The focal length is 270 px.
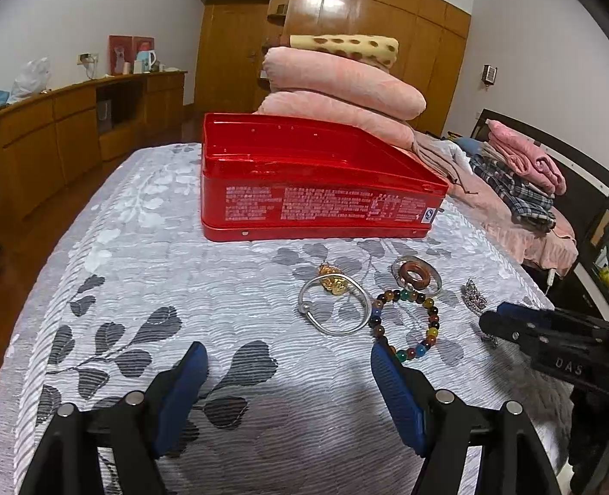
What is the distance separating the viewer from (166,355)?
0.117 meters

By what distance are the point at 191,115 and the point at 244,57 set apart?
1144 millimetres

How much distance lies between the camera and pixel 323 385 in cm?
12.5

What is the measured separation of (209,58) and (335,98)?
3.351 metres

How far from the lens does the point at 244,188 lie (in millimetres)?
184

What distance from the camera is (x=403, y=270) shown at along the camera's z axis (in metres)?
0.216

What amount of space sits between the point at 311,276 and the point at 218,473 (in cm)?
14.3

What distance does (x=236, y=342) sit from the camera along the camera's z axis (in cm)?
13.5

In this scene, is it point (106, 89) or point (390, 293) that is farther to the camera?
point (106, 89)

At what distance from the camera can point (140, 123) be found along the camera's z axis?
5.405 ft

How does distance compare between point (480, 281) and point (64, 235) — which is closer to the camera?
point (64, 235)

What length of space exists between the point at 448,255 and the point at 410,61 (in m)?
3.529

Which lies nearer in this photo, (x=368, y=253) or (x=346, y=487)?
(x=346, y=487)

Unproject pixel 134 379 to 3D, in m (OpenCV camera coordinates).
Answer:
(-0.085, 0.065, 0.101)

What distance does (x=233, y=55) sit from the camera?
294.3cm

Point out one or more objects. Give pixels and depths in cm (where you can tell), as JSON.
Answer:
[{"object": "open red tin box", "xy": [311, 204], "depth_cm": 21.1}, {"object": "grey leaf-print bedspread", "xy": [160, 282], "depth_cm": 15.7}, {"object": "multicoloured beaded bracelet", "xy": [434, 320]}, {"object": "silver chain", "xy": [474, 297]}, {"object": "brown ring", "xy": [408, 269]}, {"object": "wooden cabinet", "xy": [53, 131]}]

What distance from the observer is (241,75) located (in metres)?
3.115

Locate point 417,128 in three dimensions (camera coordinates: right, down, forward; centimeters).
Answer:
(152.1, -162.7, 308.5)
